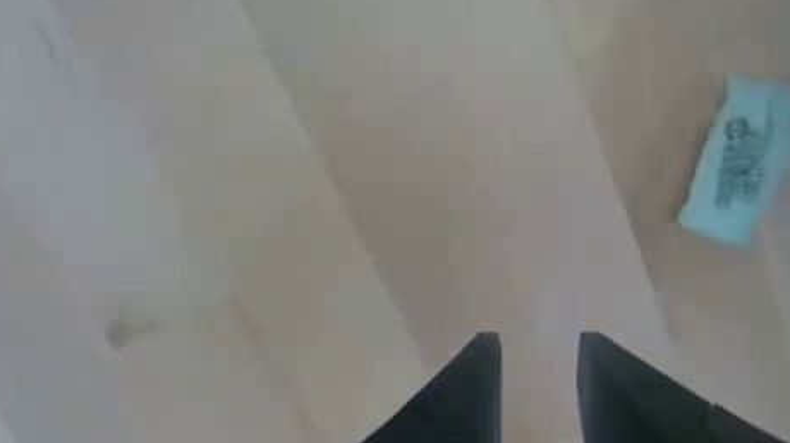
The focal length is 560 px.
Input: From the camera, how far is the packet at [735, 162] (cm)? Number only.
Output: 20.6
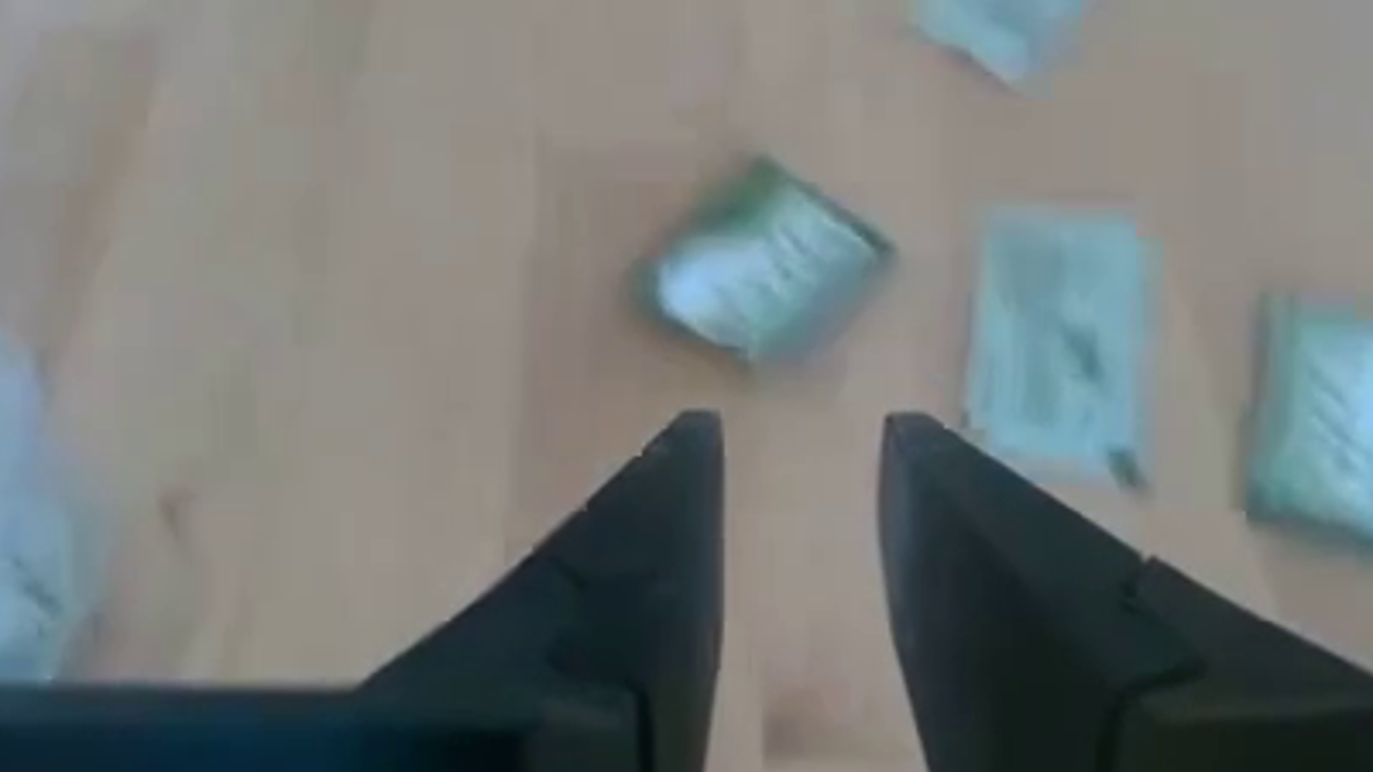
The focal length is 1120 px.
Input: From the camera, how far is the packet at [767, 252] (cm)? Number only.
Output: 23.6
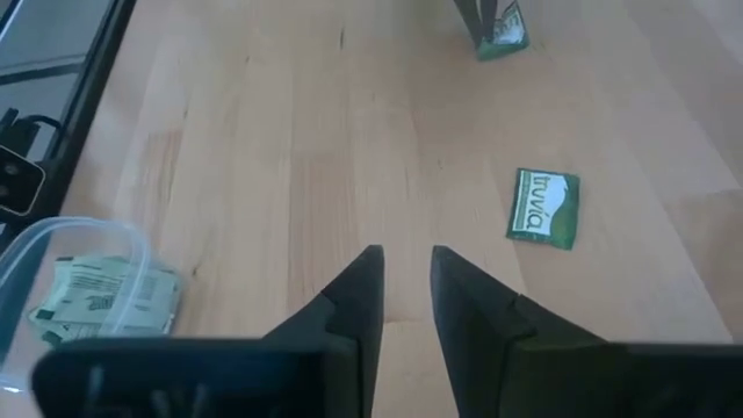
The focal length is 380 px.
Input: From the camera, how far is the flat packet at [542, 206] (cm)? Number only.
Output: 23.2
